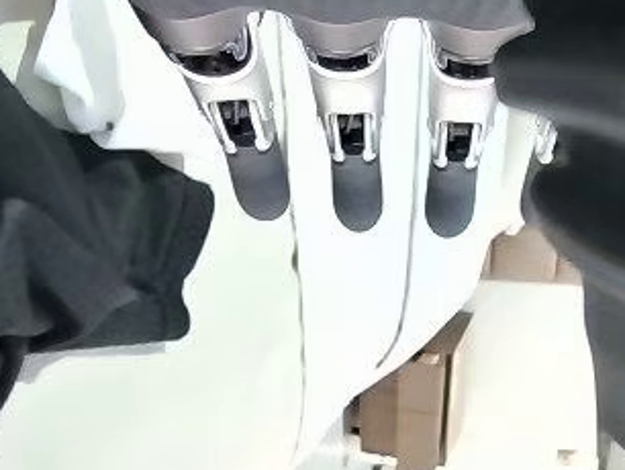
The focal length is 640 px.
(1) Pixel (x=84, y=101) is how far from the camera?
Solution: The depth is 0.326 meters.
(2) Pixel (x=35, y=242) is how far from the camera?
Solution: The depth is 0.258 meters.
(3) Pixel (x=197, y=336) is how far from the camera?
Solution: The depth is 0.450 meters.
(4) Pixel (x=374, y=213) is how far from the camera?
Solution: The depth is 0.168 meters.
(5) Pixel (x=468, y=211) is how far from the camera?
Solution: The depth is 0.160 meters.
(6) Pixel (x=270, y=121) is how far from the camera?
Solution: The depth is 0.144 meters.
